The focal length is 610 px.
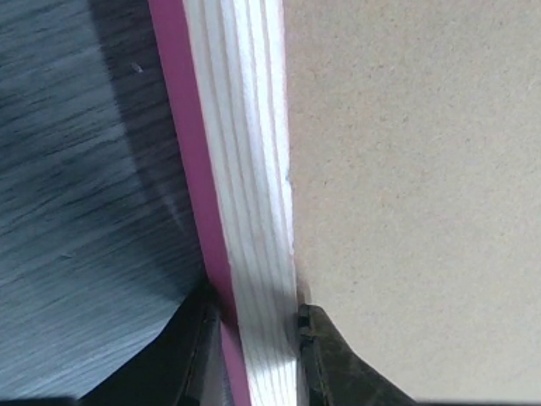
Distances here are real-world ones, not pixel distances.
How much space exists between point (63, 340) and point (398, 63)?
0.096m

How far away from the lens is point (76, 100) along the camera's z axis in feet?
0.336

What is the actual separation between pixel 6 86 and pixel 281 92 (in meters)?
0.049

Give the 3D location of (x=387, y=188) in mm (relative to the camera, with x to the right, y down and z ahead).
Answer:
(29, -3, 151)

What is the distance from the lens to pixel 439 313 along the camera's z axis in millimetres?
203

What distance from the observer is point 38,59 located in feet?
0.314

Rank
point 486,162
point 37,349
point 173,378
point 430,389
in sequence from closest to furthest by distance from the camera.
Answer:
point 173,378 → point 37,349 → point 486,162 → point 430,389

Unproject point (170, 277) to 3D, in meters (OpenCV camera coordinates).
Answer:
(-0.023, 0.017, 0.139)

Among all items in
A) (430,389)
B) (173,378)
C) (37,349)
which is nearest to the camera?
(173,378)

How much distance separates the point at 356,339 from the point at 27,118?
125mm

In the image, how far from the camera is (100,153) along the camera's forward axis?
0.364ft

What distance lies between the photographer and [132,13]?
0.098 meters

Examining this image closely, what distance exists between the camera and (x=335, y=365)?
9.6 cm

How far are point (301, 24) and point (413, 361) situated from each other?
14.5 centimetres

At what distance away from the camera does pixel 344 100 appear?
0.419 feet

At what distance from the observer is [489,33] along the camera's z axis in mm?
134

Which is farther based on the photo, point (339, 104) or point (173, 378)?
point (339, 104)

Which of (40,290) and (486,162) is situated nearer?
(40,290)

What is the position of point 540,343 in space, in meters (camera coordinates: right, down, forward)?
(0.118, 0.061, 0.260)

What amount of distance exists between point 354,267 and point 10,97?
99 mm

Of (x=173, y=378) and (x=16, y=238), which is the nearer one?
(x=173, y=378)

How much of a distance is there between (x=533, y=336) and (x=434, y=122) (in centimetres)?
15.0

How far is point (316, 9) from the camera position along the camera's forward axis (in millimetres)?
111
